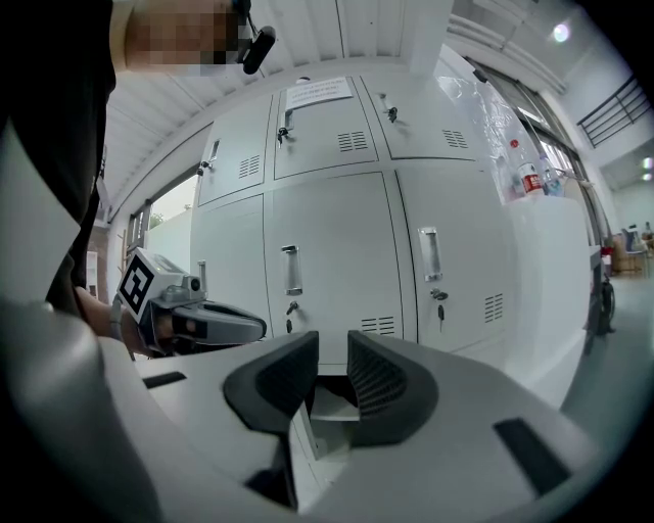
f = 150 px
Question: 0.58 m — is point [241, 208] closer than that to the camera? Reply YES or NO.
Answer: YES

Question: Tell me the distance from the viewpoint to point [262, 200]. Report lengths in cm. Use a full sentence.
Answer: The distance from the camera to point [262, 200] is 35.9 cm.

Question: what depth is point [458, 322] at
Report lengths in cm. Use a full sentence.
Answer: From the lens, point [458, 322] is about 26.5 cm away.

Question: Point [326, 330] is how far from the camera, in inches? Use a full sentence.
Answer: The depth of point [326, 330] is 12.3 in.

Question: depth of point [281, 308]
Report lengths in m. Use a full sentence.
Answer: Point [281, 308] has a depth from the camera of 0.330 m.

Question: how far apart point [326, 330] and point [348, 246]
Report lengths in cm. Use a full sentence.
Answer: The straight-line distance between point [326, 330] and point [348, 246] is 18.4 cm.

